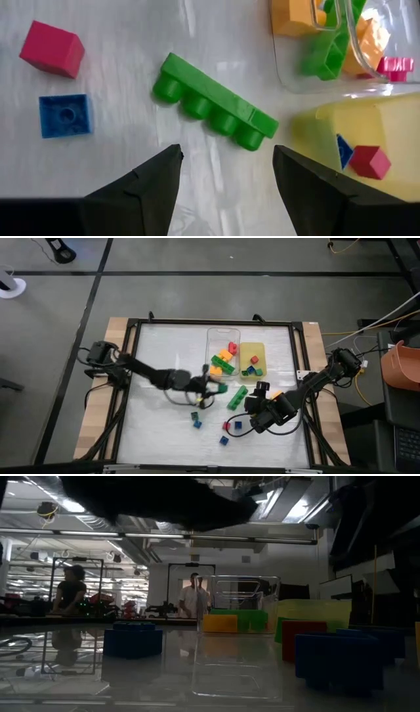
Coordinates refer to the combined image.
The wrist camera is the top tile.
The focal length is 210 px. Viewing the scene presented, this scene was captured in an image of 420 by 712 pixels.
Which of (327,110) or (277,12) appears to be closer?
(327,110)

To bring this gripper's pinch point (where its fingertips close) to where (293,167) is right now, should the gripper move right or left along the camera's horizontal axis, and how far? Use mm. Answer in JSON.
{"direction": "right", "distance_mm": 25}

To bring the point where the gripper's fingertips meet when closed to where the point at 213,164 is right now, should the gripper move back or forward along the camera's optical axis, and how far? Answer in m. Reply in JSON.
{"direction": "forward", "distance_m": 0.117}

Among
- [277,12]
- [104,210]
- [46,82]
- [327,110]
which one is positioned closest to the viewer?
[104,210]

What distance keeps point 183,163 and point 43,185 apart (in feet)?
0.39

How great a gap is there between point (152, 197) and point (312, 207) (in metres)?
0.06

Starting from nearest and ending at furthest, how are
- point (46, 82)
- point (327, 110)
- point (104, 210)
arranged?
point (104, 210), point (46, 82), point (327, 110)

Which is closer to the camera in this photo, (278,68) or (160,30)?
(160,30)

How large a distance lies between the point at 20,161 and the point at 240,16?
0.850 feet

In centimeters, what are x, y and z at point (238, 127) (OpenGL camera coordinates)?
(2.8, -1.0, -21.4)

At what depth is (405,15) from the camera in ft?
1.16

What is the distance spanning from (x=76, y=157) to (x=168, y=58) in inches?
4.65

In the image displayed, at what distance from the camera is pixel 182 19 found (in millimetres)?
227

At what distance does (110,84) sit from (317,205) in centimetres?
19.1

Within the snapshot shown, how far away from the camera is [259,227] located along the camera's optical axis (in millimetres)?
238

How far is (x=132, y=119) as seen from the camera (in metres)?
0.20

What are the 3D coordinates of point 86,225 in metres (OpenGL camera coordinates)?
(-0.021, -0.018, -0.036)

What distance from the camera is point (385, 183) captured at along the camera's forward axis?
30.3 cm

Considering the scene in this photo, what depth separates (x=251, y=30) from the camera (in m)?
0.25

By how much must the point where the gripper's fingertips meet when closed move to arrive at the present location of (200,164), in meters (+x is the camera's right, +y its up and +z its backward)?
(-0.022, -0.029, -0.112)

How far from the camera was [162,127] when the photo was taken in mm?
211

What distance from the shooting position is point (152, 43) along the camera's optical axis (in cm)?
21.4

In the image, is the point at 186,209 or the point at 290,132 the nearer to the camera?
the point at 186,209

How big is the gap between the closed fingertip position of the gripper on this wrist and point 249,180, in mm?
142

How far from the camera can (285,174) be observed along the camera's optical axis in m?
0.10

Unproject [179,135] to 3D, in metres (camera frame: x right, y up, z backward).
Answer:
(-0.031, -0.017, -0.216)

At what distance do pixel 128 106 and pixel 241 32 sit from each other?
0.15 m
